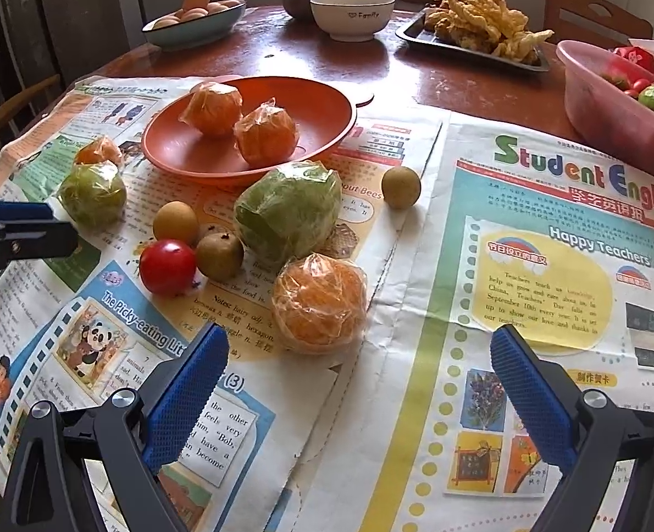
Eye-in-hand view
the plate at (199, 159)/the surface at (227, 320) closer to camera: The surface at (227, 320)
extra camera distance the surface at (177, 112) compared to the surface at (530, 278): 8.1 cm
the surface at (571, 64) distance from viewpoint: 18.4 cm
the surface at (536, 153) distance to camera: 20.4 cm
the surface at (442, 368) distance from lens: 13.1 cm
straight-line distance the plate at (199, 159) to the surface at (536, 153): 24.8 cm
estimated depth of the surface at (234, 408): 12.6 cm
